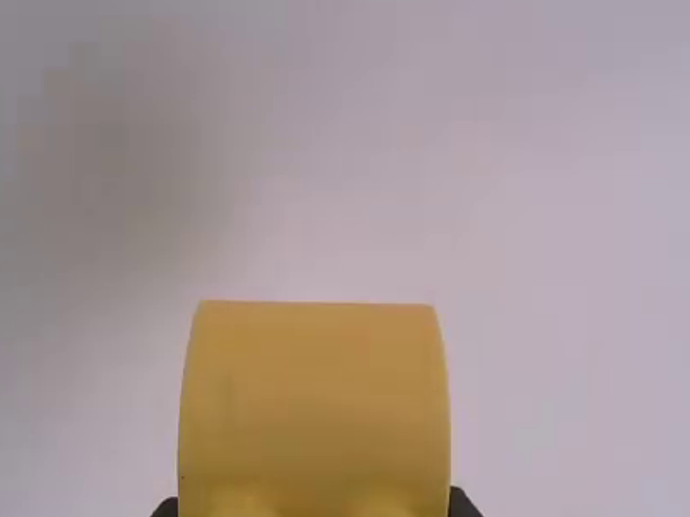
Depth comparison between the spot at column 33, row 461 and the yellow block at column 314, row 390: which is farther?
the spot at column 33, row 461
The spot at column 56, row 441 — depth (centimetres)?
17.1cm
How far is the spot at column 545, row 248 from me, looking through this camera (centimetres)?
20.7cm
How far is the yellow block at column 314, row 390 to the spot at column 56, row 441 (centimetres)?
12.6cm
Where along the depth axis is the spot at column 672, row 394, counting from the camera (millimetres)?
243mm
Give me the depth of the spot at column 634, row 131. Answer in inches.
8.1in
